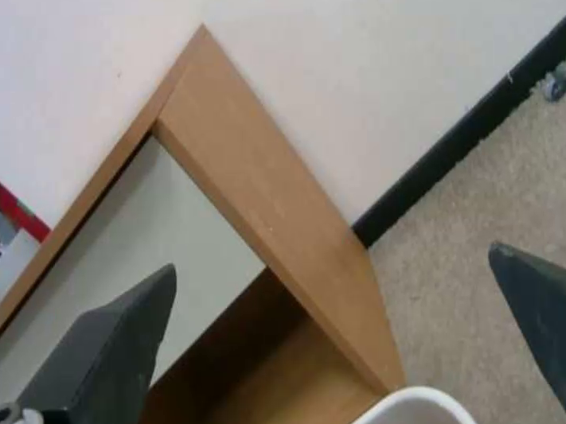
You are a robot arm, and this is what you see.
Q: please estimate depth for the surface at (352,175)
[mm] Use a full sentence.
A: The surface at (352,175) sits 737 mm from the camera.
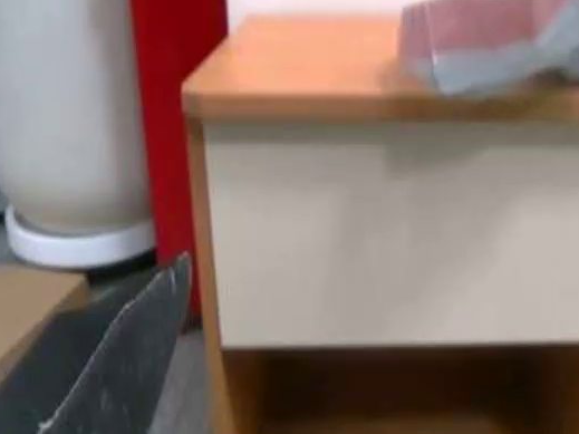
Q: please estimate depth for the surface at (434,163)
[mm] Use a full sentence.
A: The surface at (434,163) sits 390 mm from the camera.
